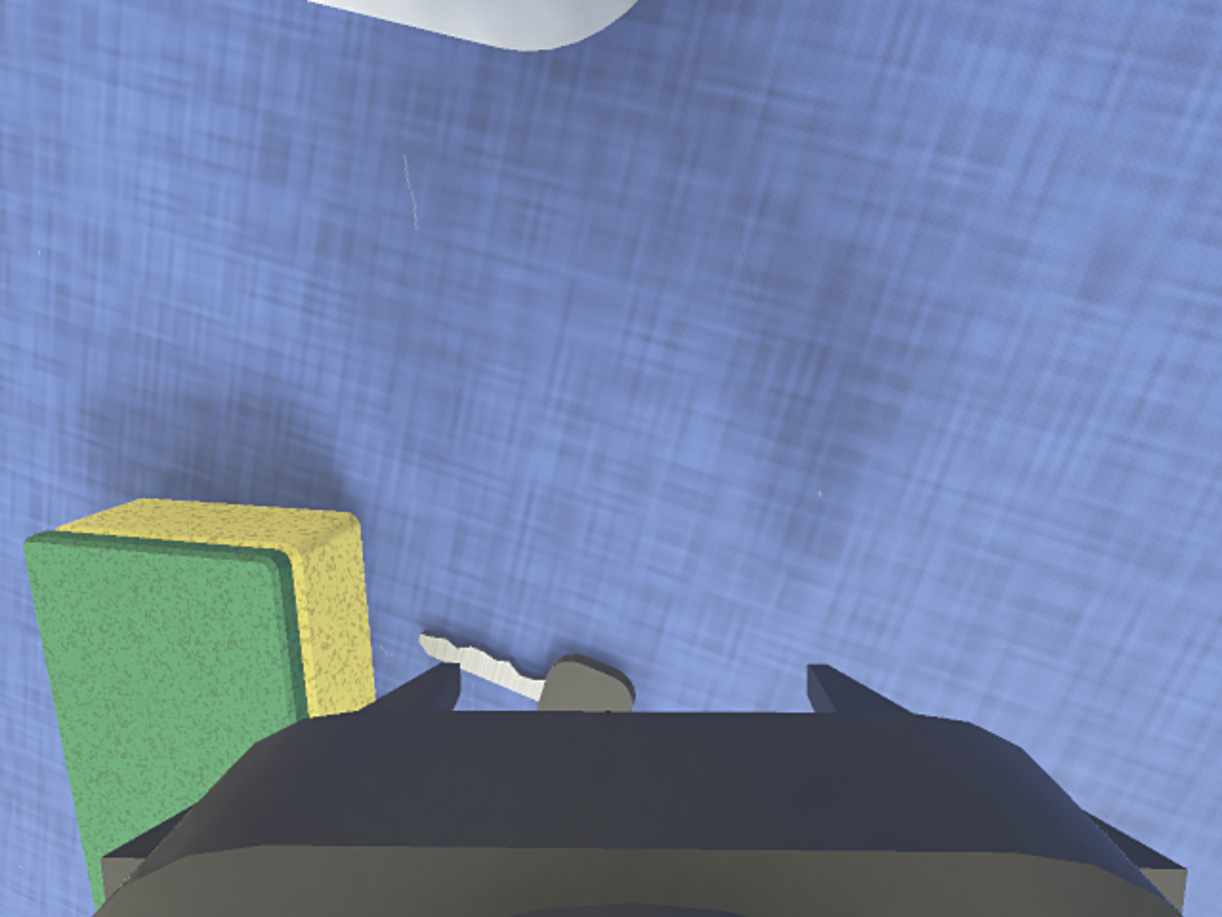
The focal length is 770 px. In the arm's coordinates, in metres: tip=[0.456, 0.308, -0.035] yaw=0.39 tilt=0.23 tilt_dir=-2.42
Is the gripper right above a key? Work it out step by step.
Key: pixel (552, 688)
Spot straight below the gripper: (656, 620)
Offset right in the image: about -0.023 m
Offset up in the image: about -0.016 m
Image right, in the arm's axes = (cos(yaw), sin(yaw)) = (cos(0.39), sin(0.39)) = (0.925, 0.380)
Image up, in the arm's axes = (-sin(yaw), cos(yaw)) = (-0.380, 0.925)
Move = offset right * image right + offset up * image up = -0.023 * (0.925, 0.380) + (-0.016) * (-0.380, 0.925) = (-0.015, -0.024) m
New position = tip + move = (0.456, 0.308) + (-0.015, -0.024) = (0.441, 0.284) m
Distance to move = sqrt((-0.015)^2 + (-0.024)^2) = 0.028 m
Lined up (within 0.02 m)? 0.028 >= 0.02, so no
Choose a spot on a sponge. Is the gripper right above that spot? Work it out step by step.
Sponge: pixel (189, 648)
Spot straight below the gripper: (656, 620)
Offset right in the image: about -0.090 m
Offset up in the image: about -0.001 m
Image right, in the arm's axes = (cos(yaw), sin(yaw)) = (cos(0.39), sin(0.39)) = (0.925, 0.380)
Image up, in the arm's axes = (-sin(yaw), cos(yaw)) = (-0.380, 0.925)
Move = offset right * image right + offset up * image up = -0.090 * (0.925, 0.380) + (-0.001) * (-0.380, 0.925) = (-0.083, -0.035) m
New position = tip + move = (0.456, 0.308) + (-0.083, -0.035) = (0.373, 0.273) m
Distance to move = sqrt((-0.083)^2 + (-0.035)^2) = 0.090 m
Lined up (within 0.02 m)? 0.090 >= 0.02, so no
